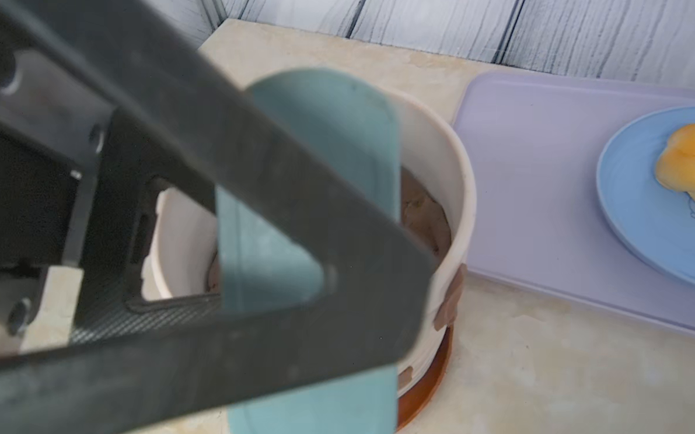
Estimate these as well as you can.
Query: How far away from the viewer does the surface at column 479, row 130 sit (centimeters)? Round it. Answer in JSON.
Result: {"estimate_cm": 46}
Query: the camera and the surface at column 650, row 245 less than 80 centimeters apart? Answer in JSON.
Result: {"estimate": true}
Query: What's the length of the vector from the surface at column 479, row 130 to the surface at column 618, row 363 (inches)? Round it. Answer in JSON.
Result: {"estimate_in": 10}
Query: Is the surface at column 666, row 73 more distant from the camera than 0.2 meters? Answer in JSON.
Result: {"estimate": true}
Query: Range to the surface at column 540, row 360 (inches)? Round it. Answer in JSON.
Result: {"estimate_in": 13}
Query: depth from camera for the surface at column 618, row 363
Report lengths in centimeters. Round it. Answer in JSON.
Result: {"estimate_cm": 32}
